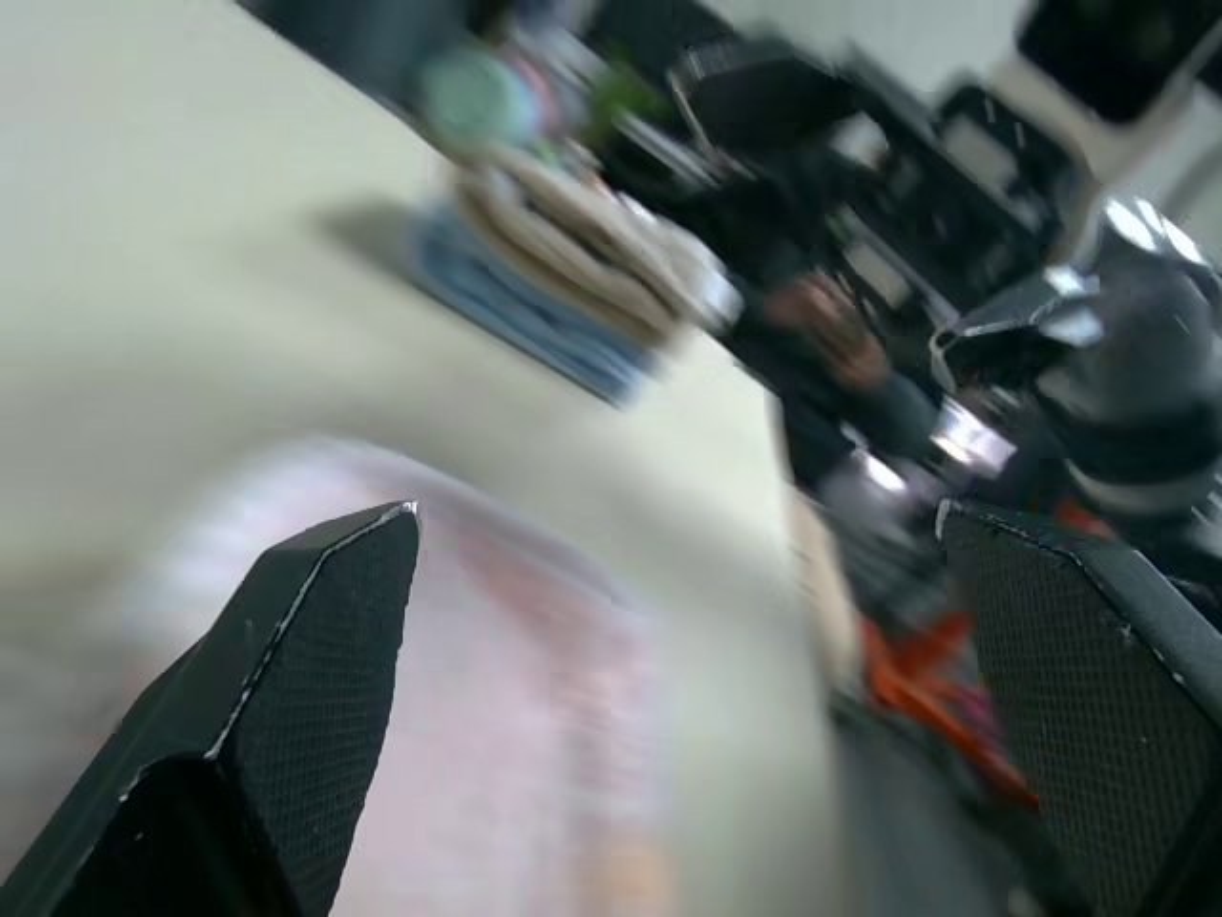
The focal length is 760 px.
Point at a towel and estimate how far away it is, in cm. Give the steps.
Location: (451, 266)
Opposite edges: (413, 230), (635, 392)
Size in pixels = √((635 - 413)² + (392 - 230)²) = 275 px
Physical size ≈ 15.5 cm
Depth = focal length × physical size / size in pixels = 760 × 15.5 / 275 = 42.8 cm
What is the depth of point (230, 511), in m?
0.21
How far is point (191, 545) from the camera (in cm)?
19.0
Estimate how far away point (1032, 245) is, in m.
0.19
